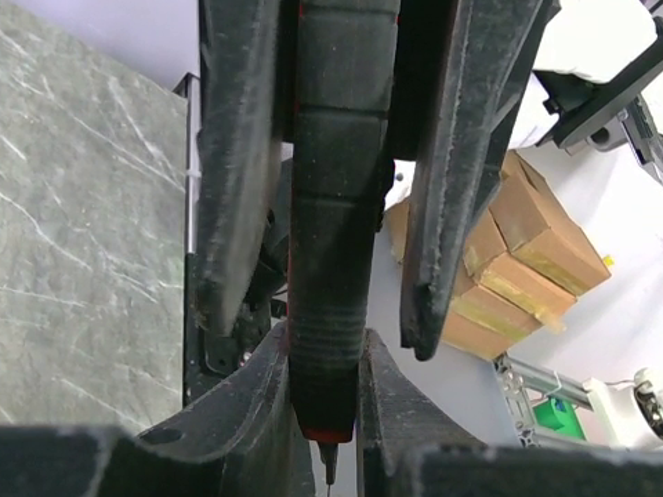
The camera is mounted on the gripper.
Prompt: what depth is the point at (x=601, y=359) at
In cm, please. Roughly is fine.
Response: 165 cm, roughly.

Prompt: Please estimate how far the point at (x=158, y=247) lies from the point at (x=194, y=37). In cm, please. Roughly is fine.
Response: My estimate is 28 cm.

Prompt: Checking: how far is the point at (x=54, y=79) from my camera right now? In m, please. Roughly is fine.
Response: Roughly 0.50 m.

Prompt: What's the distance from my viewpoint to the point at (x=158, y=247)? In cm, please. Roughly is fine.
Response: Roughly 47 cm.

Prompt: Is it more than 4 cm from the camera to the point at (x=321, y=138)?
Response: Yes

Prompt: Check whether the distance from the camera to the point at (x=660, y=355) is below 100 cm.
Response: No

